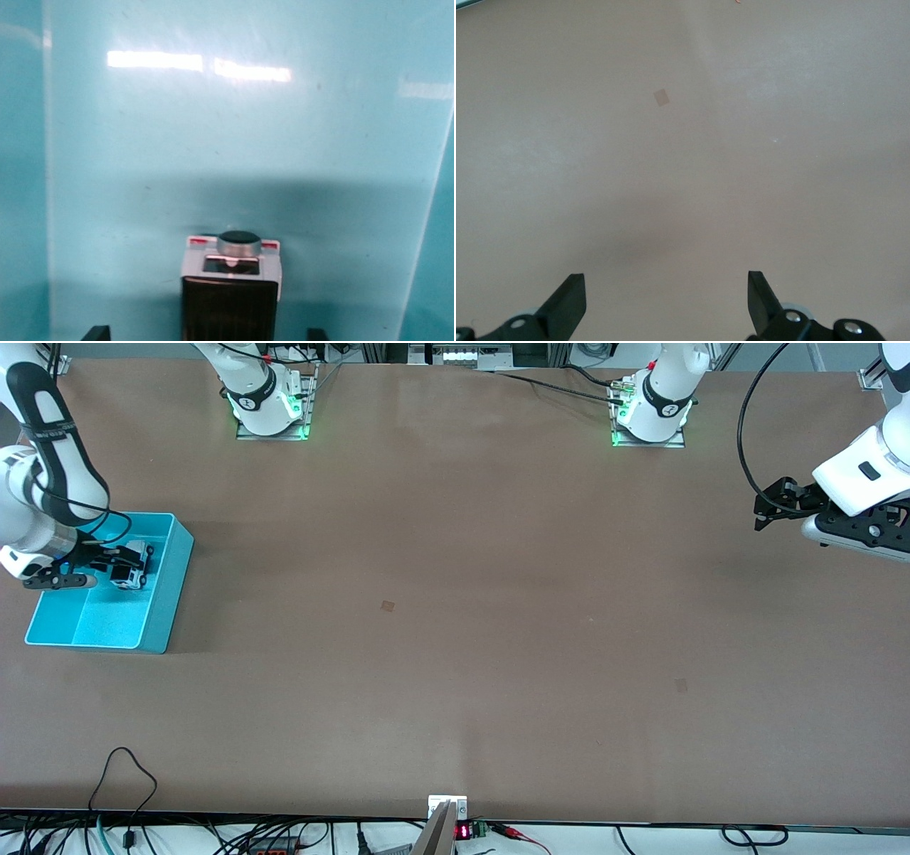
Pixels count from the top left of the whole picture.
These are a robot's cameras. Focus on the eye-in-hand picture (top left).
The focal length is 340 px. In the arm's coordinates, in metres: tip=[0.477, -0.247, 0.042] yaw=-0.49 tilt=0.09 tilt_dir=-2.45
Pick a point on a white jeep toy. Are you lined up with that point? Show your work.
White jeep toy: pixel (228, 340)
Going straight down, the gripper lands at: (212, 337)
Error right in the image ~ 0.008 m
Error up in the image ~ 0.001 m
Image right, in the arm's axes = (cos(yaw), sin(yaw)) = (cos(-0.49), sin(-0.49)) = (0.882, -0.471)
Image up, in the arm's axes = (-sin(yaw), cos(yaw)) = (0.471, 0.882)
Move = error right * image right + error up * image up = 0.008 * (0.882, -0.471) + 0.001 * (0.471, 0.882) = (0.008, -0.003) m
Target = tip + move = (0.477, -0.247) + (0.008, -0.003) = (0.485, -0.250) m
Length of the move = sqrt(0.008**2 + (-0.003)**2) = 0.009 m
Lined up (within 0.02 m)? 0.009 < 0.02, so yes
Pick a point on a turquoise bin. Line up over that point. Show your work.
Turquoise bin: pixel (240, 132)
Going straight down, the gripper lands at: (212, 337)
Error right in the image ~ 0.014 m
Error up in the image ~ 0.096 m
Image right, in the arm's axes = (cos(yaw), sin(yaw)) = (cos(-0.49), sin(-0.49)) = (0.882, -0.471)
Image up, in the arm's axes = (-sin(yaw), cos(yaw)) = (0.471, 0.882)
Move = error right * image right + error up * image up = 0.014 * (0.882, -0.471) + 0.096 * (0.471, 0.882) = (0.058, 0.078) m
Target = tip + move = (0.477, -0.247) + (0.058, 0.078) = (0.535, -0.169) m
Length of the move = sqrt(0.058**2 + 0.078**2) = 0.097 m
Lined up to begin with (within 0.02 m)? 0.097 >= 0.02, so no
